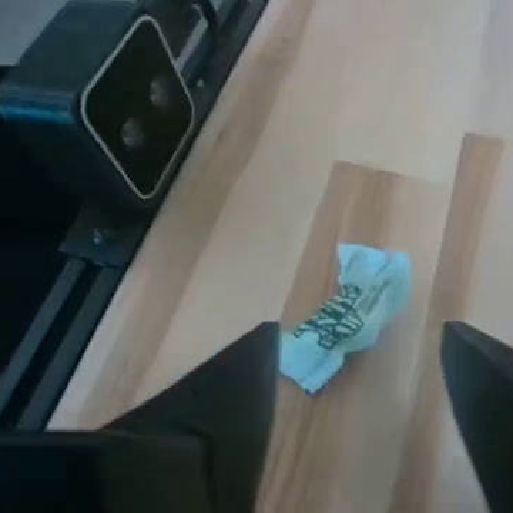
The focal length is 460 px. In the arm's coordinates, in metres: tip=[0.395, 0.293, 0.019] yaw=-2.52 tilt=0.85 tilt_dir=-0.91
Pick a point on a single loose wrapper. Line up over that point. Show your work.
Single loose wrapper: at (345, 319)
Spot straight below the gripper: (357, 371)
Gap right in the picture ≈ -0.003 m
Gap up in the picture ≈ 0.011 m
Picture right, in the arm's axes = (cos(yaw), sin(yaw)) = (cos(-2.52), sin(-2.52)) = (-0.813, -0.582)
Picture up, in the arm's axes = (-sin(yaw), cos(yaw)) = (0.582, -0.813)
Move = gap right * picture right + gap up * picture up = -0.003 * (-0.813, -0.582) + 0.011 * (0.582, -0.813) = (0.009, -0.007) m
Target = tip + move = (0.395, 0.293) + (0.009, -0.007) = (0.404, 0.286) m
Length of the move = sqrt(0.009^2 + (-0.007)^2) = 0.011 m
Lined up already (within 0.02 m)? 0.011 < 0.02, so yes
